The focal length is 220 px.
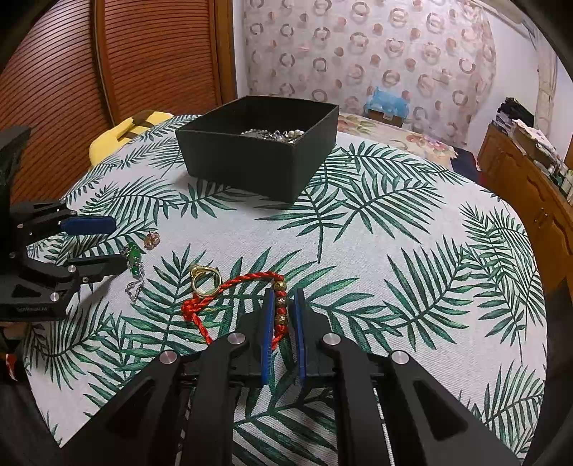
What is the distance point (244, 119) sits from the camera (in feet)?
0.851

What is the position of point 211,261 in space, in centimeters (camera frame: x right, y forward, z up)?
(-5.2, 14.8, -1.4)

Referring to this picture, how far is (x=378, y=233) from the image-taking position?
0.163 m

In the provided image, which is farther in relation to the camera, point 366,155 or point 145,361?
point 366,155

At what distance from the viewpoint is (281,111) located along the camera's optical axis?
242 mm

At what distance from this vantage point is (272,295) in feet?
0.368

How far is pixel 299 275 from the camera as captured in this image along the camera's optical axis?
14.2 cm

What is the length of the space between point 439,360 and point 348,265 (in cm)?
9.1

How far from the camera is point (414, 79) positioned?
1.236 m

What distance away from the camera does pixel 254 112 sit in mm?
258

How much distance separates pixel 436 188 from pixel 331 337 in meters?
0.223

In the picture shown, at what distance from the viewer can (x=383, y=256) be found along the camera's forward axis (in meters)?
0.149

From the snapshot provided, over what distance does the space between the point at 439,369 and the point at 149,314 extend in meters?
0.190

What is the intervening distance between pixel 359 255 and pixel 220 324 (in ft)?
0.341

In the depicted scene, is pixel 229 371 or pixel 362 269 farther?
pixel 362 269

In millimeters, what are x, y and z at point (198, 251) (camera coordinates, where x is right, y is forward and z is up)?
(-64, 154, -7)

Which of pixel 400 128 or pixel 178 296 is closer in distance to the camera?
pixel 178 296

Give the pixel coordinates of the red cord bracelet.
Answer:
(255, 276)
